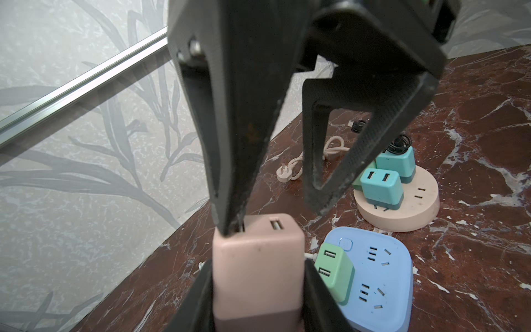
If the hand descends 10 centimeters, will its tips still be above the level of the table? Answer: yes
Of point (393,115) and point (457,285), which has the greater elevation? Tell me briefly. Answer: Point (393,115) is higher.
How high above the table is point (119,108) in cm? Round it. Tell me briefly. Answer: It's 32 centimeters up.
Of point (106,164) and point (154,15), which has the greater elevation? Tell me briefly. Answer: It's point (154,15).
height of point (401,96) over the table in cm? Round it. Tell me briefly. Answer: It's 22 centimeters up.
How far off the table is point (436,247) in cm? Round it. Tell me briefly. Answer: Its height is 0 centimeters.
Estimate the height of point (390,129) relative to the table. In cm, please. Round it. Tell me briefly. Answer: Its height is 21 centimeters.
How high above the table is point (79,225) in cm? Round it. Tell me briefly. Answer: Its height is 17 centimeters.
